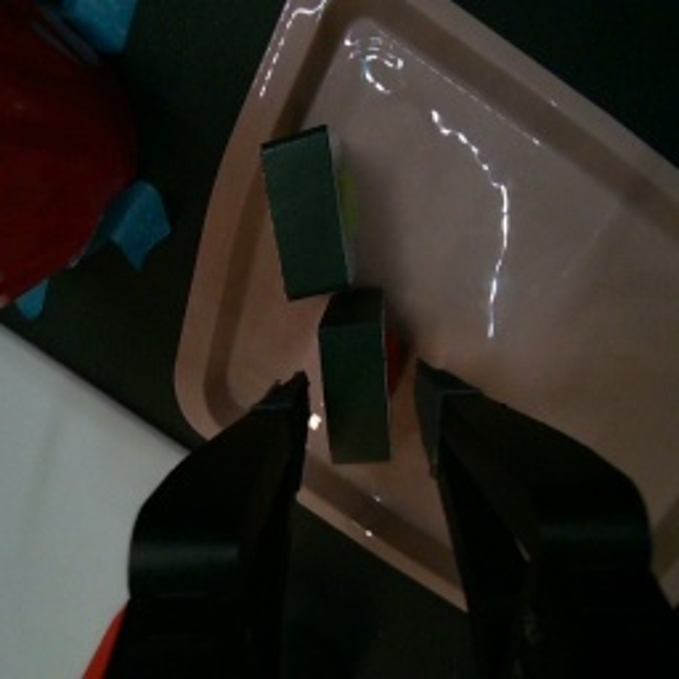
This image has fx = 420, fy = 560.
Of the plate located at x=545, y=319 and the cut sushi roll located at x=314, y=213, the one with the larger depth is the plate.
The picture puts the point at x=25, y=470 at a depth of 192 millimetres.
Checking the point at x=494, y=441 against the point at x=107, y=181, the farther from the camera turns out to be the point at x=107, y=181.
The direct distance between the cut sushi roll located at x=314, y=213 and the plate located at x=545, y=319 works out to 92 millimetres.
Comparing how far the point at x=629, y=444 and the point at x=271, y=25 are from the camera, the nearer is the point at x=271, y=25.
